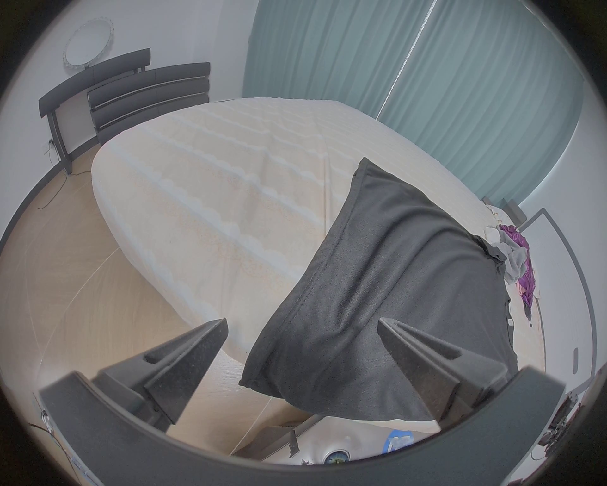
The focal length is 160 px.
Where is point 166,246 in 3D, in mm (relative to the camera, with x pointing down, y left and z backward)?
(4, 136, -135)

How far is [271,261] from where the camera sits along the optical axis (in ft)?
0.506

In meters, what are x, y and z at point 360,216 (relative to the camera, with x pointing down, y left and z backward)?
(-0.036, -0.080, -0.221)

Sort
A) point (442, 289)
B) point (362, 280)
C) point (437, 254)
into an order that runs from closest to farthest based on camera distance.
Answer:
point (362, 280)
point (442, 289)
point (437, 254)

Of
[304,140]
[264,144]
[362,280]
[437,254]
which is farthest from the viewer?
[304,140]

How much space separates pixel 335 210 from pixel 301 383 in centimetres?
20.0

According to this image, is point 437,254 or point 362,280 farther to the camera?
point 437,254

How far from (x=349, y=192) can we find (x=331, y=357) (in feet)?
0.744

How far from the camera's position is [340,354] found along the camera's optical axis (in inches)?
4.87

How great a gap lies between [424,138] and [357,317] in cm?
173.4

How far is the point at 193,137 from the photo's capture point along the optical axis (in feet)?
0.773

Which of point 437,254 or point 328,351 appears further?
point 437,254

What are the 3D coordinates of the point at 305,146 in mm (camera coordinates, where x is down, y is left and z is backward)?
(-197, -5, -306)

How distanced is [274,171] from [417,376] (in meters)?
0.262

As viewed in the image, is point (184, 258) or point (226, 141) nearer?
point (184, 258)

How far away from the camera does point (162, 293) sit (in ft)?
0.461

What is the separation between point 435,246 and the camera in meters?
0.244

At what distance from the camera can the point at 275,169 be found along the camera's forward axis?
23.3cm

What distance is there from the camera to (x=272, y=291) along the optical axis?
14.0 centimetres

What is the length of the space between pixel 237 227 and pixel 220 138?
0.718 ft

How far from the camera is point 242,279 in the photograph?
0.138m

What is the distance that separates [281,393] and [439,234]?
367 mm

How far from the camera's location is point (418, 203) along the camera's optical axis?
1.023 feet
